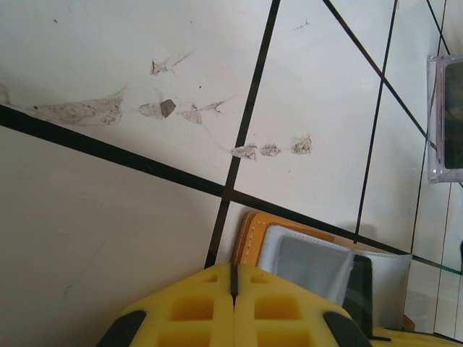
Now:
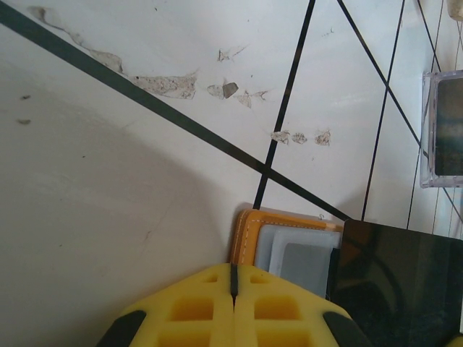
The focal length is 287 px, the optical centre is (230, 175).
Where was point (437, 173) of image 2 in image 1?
[447, 167]
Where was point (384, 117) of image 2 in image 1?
[380, 112]
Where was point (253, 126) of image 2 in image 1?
[206, 145]
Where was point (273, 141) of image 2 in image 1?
[235, 158]
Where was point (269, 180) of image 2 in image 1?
[232, 203]
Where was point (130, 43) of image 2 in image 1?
[20, 66]
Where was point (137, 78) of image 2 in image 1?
[36, 108]
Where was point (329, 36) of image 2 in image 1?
[304, 29]
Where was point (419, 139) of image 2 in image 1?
[426, 131]
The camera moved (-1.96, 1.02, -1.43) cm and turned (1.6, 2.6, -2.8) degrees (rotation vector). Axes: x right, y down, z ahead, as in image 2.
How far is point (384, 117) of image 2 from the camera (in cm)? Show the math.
Match in image 1: (380, 112)
Lens distortion: small
Without the rotation = (380, 112) rotated by (-1.6, -2.6, 2.8) degrees = (366, 129)
Disparity in x = 366 - 384 = -18 px
Pixels from centre = 366 - 230 = 136 px
Depth = (focal length * move right - pixels from centre * move ahead) / disparity = (287 * (-1.96) - 136 * (-1.43)) / (-18) = (-562.52 - (-194.48)) / (-18) = -368.04 / (-18) = 20.4 cm
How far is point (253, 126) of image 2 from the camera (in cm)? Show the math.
Match in image 1: (206, 145)
Lens distortion: small
Without the rotation = (206, 145) rotated by (-1.6, -2.6, 2.8) degrees = (194, 152)
Disparity in x = 194 - 253 = -59 px
Pixels from centre = 194 - 230 = -36 px
Depth = (focal length * move right - pixels from centre * move ahead) / disparity = (287 * (-1.96) - (-36) * (-1.43)) / (-59) = (-562.52 - 51.48) / (-59) = -614 / (-59) = 10.4 cm
